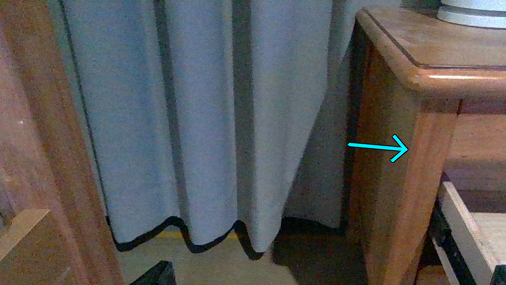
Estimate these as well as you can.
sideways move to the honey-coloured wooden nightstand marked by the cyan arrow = Right by 10.5 centimetres.
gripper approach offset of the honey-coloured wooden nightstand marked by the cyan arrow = 30.1 centimetres.
